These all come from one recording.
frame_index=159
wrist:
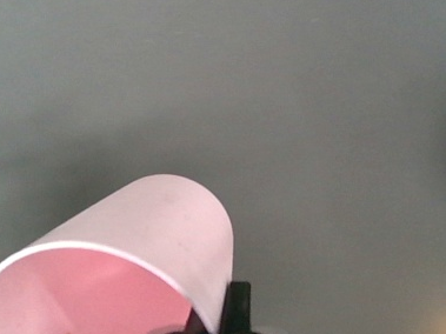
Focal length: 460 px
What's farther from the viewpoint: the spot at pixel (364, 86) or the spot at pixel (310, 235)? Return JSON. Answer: {"answer": "spot at pixel (310, 235)"}
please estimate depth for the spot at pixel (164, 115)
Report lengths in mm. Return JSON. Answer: {"answer_mm": 596}
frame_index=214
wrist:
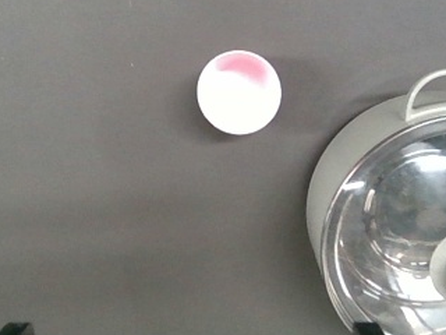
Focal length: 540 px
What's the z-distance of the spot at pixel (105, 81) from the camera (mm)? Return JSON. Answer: {"answer_mm": 572}
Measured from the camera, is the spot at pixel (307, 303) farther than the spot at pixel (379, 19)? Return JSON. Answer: {"answer": true}
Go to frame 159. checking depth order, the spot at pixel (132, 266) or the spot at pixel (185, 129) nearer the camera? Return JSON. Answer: {"answer": "spot at pixel (132, 266)"}
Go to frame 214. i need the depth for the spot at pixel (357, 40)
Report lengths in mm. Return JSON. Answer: {"answer_mm": 548}
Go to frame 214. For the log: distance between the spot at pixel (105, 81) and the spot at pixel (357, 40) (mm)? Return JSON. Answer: {"answer_mm": 266}
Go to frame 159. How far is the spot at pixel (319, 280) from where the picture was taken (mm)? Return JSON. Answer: {"answer_mm": 679}
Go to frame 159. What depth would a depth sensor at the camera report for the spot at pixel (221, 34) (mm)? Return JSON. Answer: {"answer_mm": 542}
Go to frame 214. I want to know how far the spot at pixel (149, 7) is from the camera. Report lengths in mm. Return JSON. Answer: {"answer_mm": 550}
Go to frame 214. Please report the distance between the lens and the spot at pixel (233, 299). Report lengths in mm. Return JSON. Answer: {"answer_mm": 630}
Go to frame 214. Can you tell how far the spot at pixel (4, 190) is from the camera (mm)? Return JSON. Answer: {"answer_mm": 609}
